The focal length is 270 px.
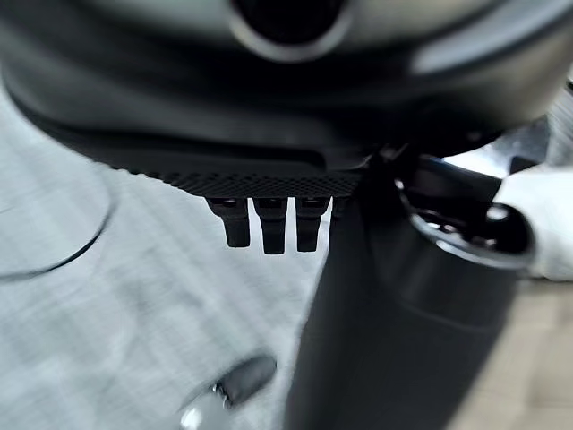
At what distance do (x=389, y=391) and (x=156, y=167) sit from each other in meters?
0.082

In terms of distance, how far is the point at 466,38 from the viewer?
0.139 ft

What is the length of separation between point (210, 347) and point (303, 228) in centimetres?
52.8

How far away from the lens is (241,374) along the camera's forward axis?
56.0cm

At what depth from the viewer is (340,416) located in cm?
8.0

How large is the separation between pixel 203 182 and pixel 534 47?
0.077 m

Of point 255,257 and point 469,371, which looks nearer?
point 469,371

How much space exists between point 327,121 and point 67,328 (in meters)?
0.709

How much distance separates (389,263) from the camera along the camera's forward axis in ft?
0.199

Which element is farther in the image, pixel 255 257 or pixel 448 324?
pixel 255 257

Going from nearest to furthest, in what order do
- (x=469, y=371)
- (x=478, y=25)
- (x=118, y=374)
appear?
(x=478, y=25) < (x=469, y=371) < (x=118, y=374)

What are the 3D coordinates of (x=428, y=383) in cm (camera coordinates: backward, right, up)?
(-6.7, 3.2, -3.9)

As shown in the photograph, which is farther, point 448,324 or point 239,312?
point 239,312

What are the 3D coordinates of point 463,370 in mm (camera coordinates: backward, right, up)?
(-65, 39, -35)

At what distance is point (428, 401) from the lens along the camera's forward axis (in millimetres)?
70

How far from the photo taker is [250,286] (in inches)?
25.05

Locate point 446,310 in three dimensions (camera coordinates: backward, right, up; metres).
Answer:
(-0.059, 0.032, -0.018)

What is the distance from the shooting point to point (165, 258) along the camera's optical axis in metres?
0.614

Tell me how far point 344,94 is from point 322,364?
0.072 meters

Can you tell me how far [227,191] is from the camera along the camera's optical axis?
88mm

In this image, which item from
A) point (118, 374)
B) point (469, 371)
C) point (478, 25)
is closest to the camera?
point (478, 25)

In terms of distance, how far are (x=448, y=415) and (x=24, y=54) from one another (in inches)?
4.74

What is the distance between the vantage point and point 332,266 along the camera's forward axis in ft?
0.250
